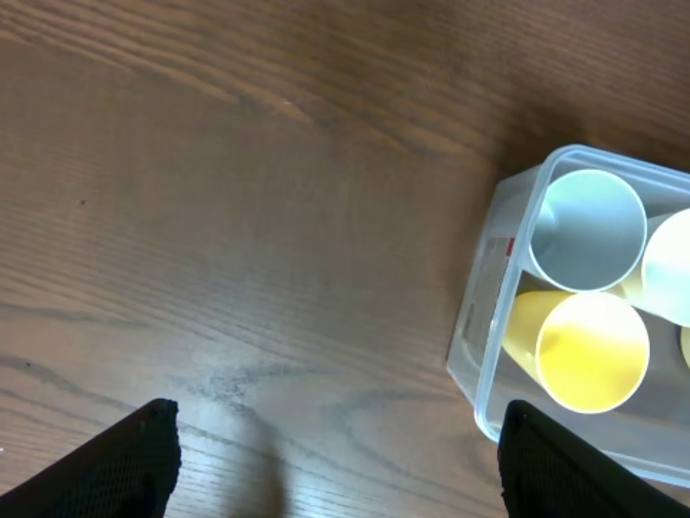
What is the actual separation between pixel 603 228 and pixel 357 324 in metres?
0.187

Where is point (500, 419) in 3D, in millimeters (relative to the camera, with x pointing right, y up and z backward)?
(101, -104, -303)

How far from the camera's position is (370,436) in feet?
1.236

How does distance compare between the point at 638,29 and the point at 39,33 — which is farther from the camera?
the point at 638,29

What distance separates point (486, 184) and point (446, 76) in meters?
0.089

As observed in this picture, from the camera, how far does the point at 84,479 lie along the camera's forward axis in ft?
0.209

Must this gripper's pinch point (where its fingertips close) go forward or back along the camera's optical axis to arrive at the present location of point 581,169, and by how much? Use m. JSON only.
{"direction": "forward", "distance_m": 0.195}

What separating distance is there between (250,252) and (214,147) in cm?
8.3

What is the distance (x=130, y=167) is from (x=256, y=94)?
10.9 centimetres

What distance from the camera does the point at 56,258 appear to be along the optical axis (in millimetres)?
343

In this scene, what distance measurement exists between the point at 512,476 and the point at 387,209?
287mm

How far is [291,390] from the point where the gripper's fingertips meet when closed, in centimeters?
28.4

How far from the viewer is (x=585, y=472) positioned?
0.065 m

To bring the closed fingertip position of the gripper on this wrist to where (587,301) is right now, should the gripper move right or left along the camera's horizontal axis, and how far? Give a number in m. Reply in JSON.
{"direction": "right", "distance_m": 0.156}

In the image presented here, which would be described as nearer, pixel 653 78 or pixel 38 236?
pixel 38 236

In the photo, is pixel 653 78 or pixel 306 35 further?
pixel 653 78

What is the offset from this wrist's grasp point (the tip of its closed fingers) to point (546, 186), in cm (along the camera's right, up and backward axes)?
(12.3, 7.7, -18.5)

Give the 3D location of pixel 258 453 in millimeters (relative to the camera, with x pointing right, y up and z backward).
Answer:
(-69, -155, -369)

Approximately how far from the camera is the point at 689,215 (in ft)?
0.965

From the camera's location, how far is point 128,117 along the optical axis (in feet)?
1.120

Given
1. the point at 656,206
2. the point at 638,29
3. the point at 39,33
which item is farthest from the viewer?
the point at 638,29

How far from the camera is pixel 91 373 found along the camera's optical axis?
35.1 cm

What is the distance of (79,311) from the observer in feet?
1.140

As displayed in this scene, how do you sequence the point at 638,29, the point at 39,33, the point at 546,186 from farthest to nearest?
1. the point at 638,29
2. the point at 39,33
3. the point at 546,186

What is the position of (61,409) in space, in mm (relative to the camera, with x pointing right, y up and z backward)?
(-219, -116, -351)

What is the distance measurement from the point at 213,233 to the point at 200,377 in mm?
112

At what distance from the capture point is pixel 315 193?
1.178ft
